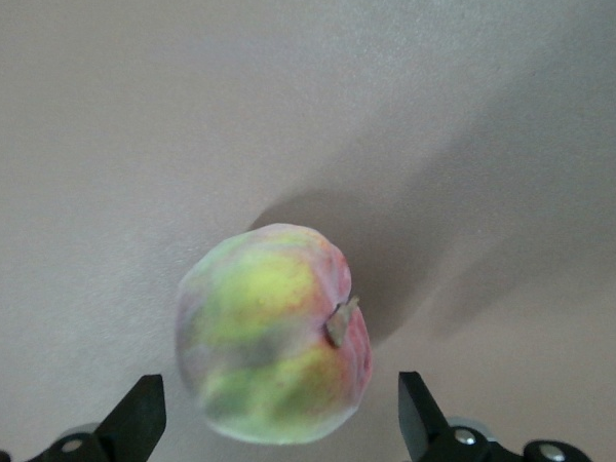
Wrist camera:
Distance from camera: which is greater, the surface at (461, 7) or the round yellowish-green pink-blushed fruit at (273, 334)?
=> surface at (461, 7)
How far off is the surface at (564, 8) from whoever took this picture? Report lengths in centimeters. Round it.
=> 15
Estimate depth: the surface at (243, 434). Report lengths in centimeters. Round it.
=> 11
